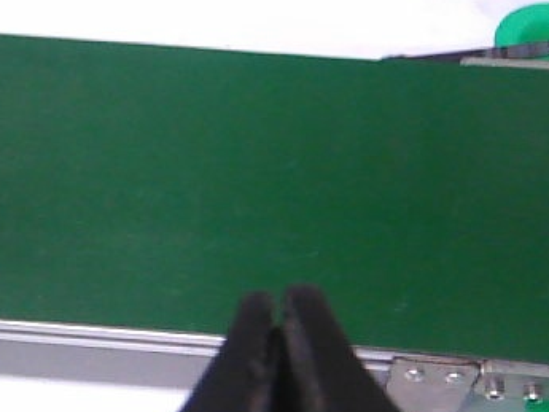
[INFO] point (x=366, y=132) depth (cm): 36.1
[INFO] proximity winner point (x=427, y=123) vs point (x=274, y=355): point (x=274, y=355)
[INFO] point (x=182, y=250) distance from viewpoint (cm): 33.1
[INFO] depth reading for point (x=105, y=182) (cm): 34.7
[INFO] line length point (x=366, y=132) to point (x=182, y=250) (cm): 10.1
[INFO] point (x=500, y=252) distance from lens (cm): 33.3
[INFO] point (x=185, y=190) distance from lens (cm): 34.6
